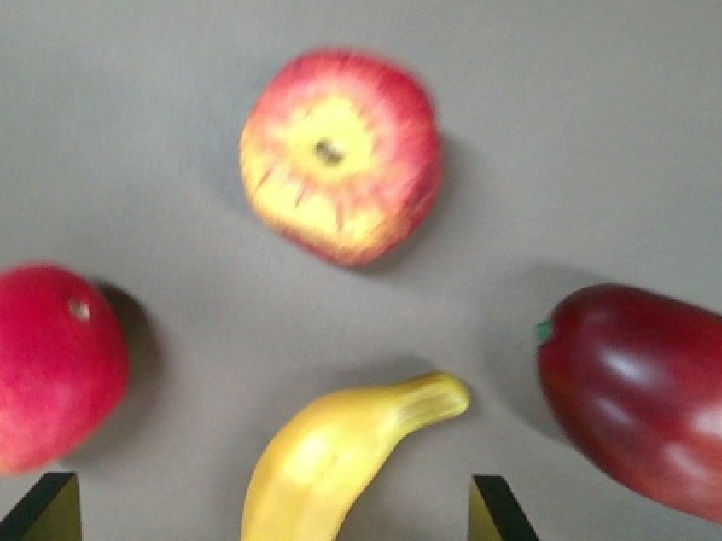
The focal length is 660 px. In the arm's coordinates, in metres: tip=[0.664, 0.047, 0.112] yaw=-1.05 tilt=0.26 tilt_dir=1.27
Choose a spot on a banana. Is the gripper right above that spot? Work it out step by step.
Banana: at (328, 454)
Where the gripper would land: (323, 457)
Gap right in the image ≈ 0.002 m
Gap up in the image ≈ 0.001 m
Image right, in the arm's axes = (cos(yaw), sin(yaw)) = (cos(-1.05), sin(-1.05)) = (0.498, -0.867)
Image up, in the arm's axes = (-sin(yaw), cos(yaw)) = (0.867, 0.498)
Move = gap right · image right + gap up · image up = 0.002 · (0.498, -0.867) + 0.001 · (0.867, 0.498) = (0.002, -0.001) m
Target = tip + move = (0.664, 0.047) + (0.002, -0.001) = (0.666, 0.046) m
Distance to move = √(0.002² + (-0.001)²) = 0.002 m
Lined up (within 0.02 m)? 0.002 < 0.02, so yes
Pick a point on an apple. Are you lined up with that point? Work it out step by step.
Apple: at (338, 147)
Where the gripper would land: (323, 457)
Gap right in the image ≈ 0.013 m
Gap up in the image ≈ 0.102 m
Image right, in the arm's axes = (cos(yaw), sin(yaw)) = (cos(-1.05), sin(-1.05)) = (0.498, -0.867)
Image up, in the arm's axes = (-sin(yaw), cos(yaw)) = (0.867, 0.498)
Move = gap right · image right + gap up · image up = 0.013 · (0.498, -0.867) + 0.102 · (0.867, 0.498) = (0.095, 0.040) m
Target = tip + move = (0.664, 0.047) + (0.095, 0.040) = (0.759, 0.087) m
Distance to move = √(0.095² + 0.040²) = 0.103 m
Lined up (within 0.02 m)? 0.103 ≥ 0.02, so no
